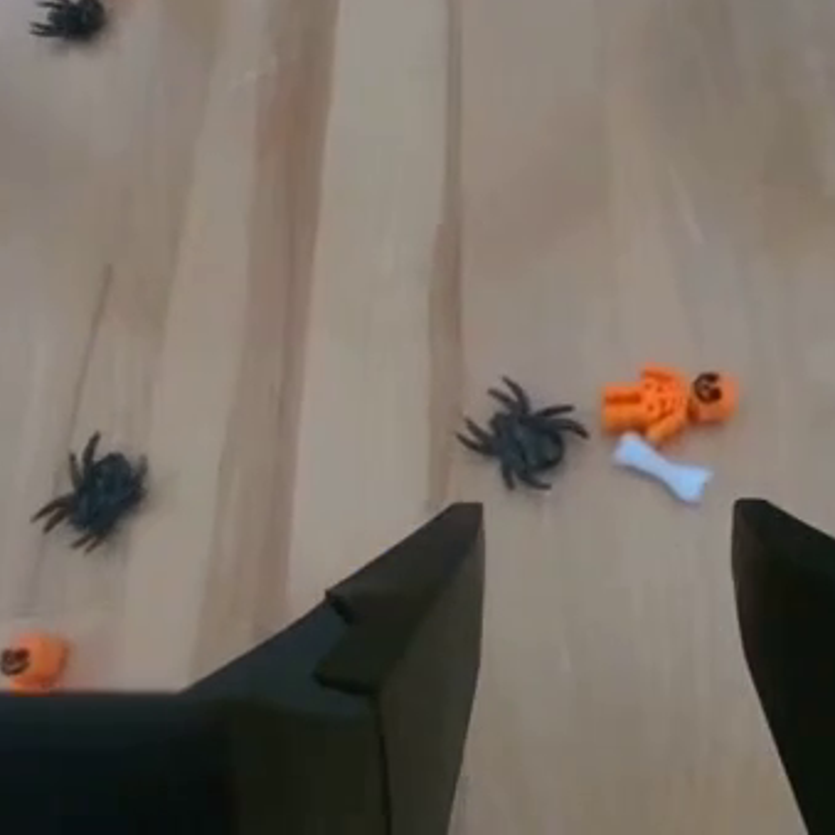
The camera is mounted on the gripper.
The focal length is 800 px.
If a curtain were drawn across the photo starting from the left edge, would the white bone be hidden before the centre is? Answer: No
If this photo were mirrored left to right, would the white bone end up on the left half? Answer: Yes
